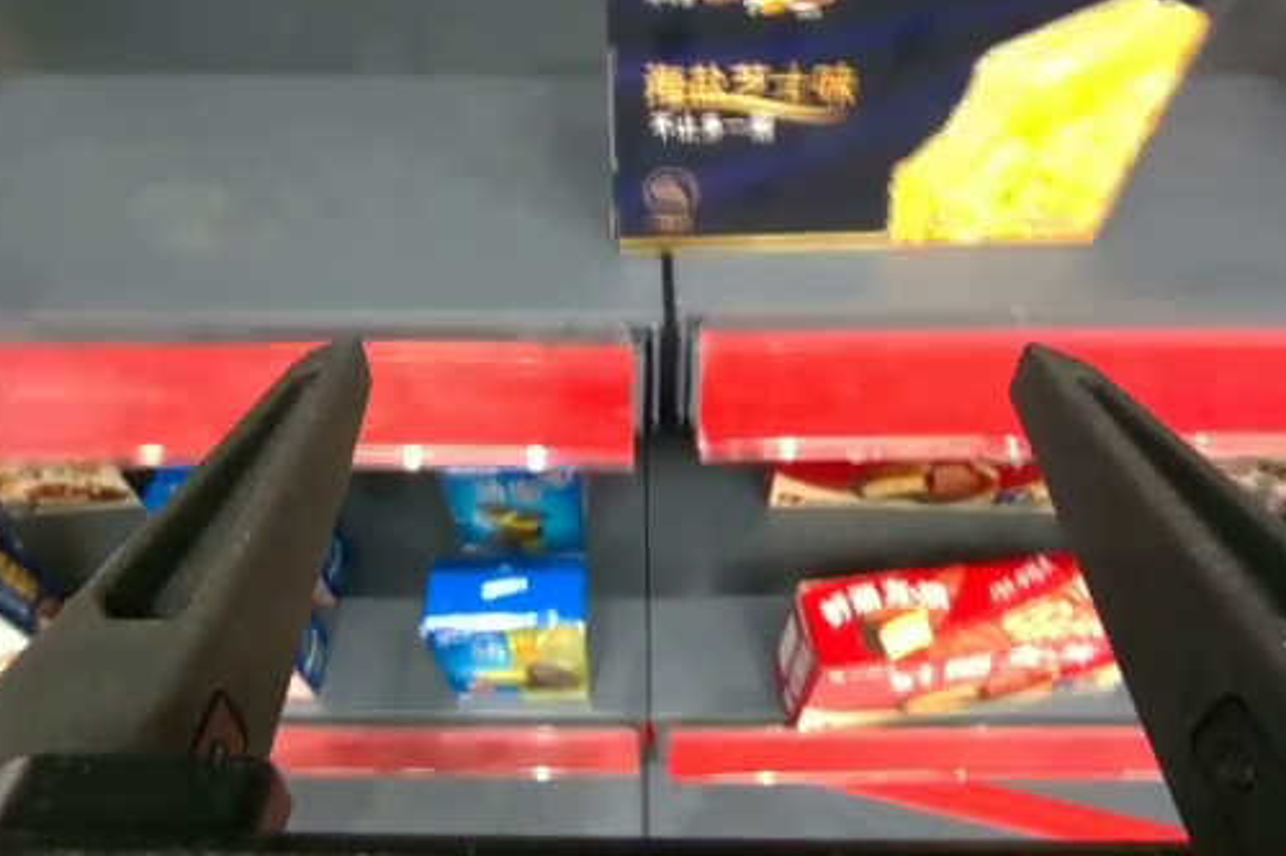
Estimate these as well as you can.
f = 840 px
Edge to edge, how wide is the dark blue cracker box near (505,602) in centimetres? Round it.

10 centimetres

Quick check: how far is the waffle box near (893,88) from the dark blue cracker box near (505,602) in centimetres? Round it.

37 centimetres

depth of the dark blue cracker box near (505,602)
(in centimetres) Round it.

50 centimetres

